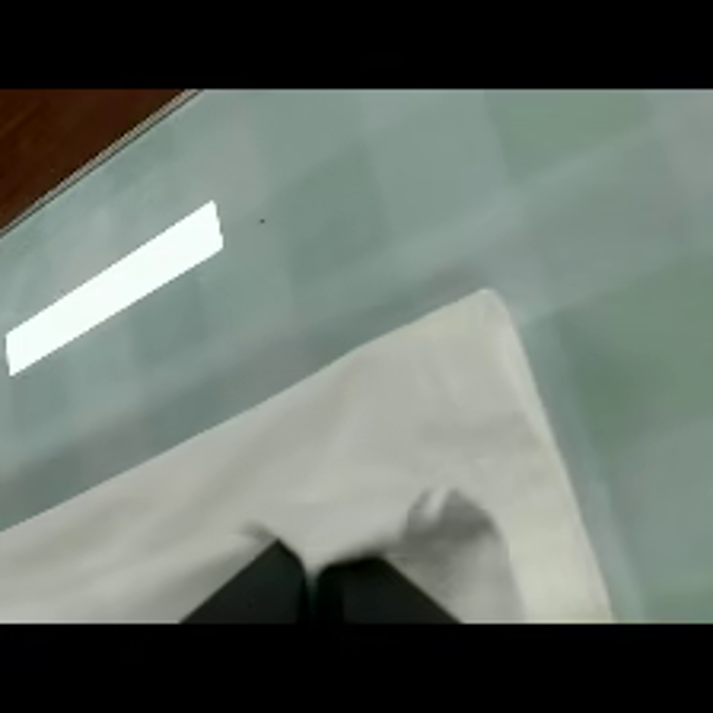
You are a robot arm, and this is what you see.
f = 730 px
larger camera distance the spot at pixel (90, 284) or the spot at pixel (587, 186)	The spot at pixel (90, 284)
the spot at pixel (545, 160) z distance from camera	8.4 inches
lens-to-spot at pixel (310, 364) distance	9.9 inches
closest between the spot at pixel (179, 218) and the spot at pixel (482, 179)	The spot at pixel (482, 179)
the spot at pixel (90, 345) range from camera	12.5 inches
